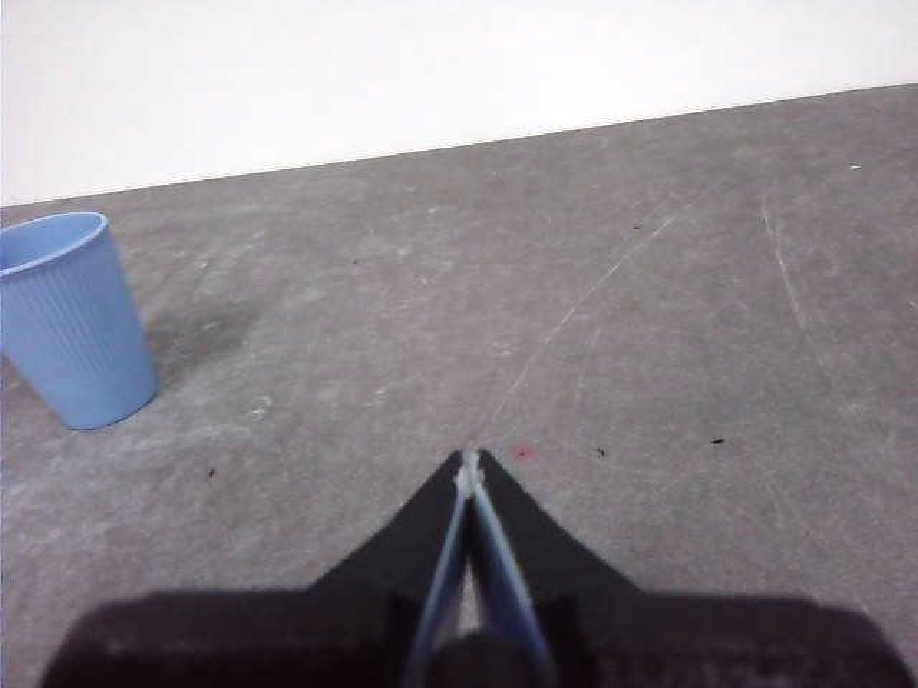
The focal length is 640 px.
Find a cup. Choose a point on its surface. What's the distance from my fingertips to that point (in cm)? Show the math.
Where the fingertips would meet: pixel (469, 466), depth ≈ 13.4 cm
Cup: pixel (72, 333), depth ≈ 34.0 cm
Ahead = object depth - fingertip depth = 34.0 - 13.4 = 20.6 cm
Right of the fingertips ≈ -20.8 cm
Down from the fingertips ≈ -3.0 cm
Distance = √(ahead² + right² + down²) = √(20.6² + (-20.8)² + (-3.0)²) = 29.4 cm
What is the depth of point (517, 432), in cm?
31.9
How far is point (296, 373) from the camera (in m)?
0.394
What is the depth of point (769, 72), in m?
0.695
